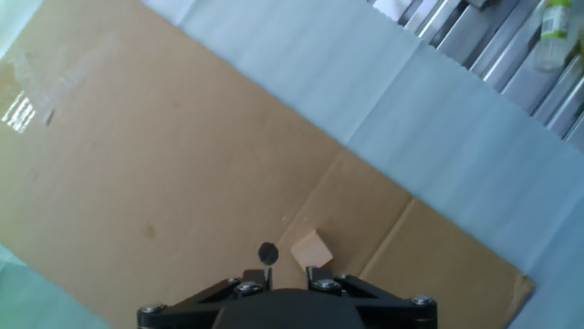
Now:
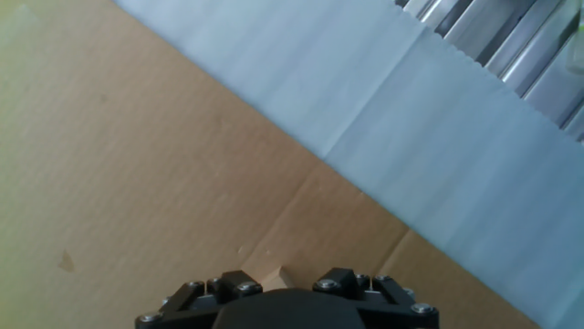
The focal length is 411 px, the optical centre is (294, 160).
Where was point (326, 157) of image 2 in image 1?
[347, 144]
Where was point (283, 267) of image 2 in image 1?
[317, 229]
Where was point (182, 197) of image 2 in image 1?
[238, 178]
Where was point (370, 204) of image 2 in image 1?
[382, 179]
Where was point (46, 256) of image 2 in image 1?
[135, 226]
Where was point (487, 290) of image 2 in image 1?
[476, 242]
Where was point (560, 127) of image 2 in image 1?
[530, 114]
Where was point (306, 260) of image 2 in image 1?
[334, 223]
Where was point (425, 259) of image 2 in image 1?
[427, 220]
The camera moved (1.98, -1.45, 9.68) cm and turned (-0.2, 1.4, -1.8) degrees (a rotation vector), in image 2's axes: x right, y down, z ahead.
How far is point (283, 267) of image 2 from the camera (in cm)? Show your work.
Match in image 1: (317, 229)
Lens distortion: small
With the camera's turn undone = (317, 229) rotated by (0.2, -1.4, 1.8) degrees = (305, 228)
Parallax in y = 228 − 267 = -39 px
Pixels from centre = 228 − 160 = 68 px
Depth = (focal length × move down − pixels from centre × move ahead) ÷ parallax = (411 × (-1.45) − 68 × 9.68) ÷ (-39) = (-595.95 − 658.24) ÷ (-39) = -1254.19 ÷ (-39) = 32.2 cm
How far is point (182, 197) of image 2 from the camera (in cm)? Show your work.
Match in image 1: (238, 178)
Lens distortion: small
With the camera's turn undone = (238, 178) rotated by (0.2, -1.4, 1.8) degrees = (227, 175)
Parallax in x = 227 − 182 = 45 px
Pixels from centre = 227 − 294 = -67 px
Depth = (focal length × move right − pixels from centre × move ahead) ÷ parallax = (411 × 1.98 − (-67) × 9.68) ÷ 45 = (813.78 − (-648.56)) ÷ 45 = 1462.34 ÷ 45 = 32.5 cm
